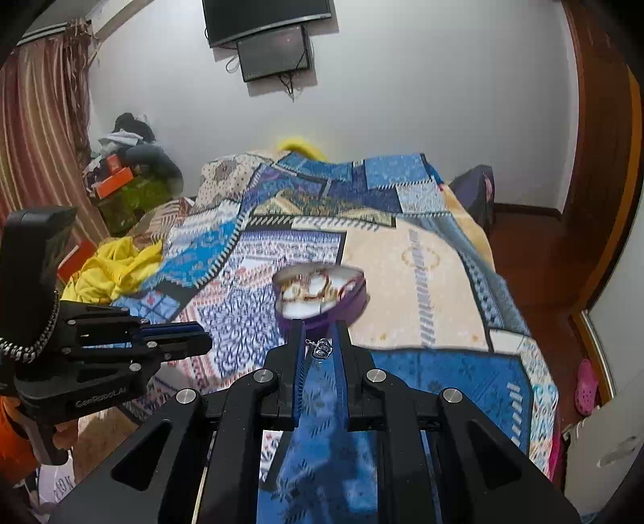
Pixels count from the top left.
Prompt: Can you tell me whether the point at (158, 267) or the point at (144, 284) is closer to the camera?
Response: the point at (144, 284)

Prompt: Can you tell me whether the point at (303, 71) or the point at (370, 249) is closer to the camera?
Response: the point at (370, 249)

Prompt: Can you tell me whether the point at (234, 328) or the point at (217, 62) is closer to the camera?
Response: the point at (234, 328)

Prompt: What's the range from the camera to the point at (475, 335)?
Response: 19.2 cm

Prompt: Distance of the point at (217, 62) relative to the point at (158, 267)?
Response: 135.1 cm

Prompt: Estimate the real-world distance between the point at (475, 335) and the point at (144, 284).
Response: 46.7 cm

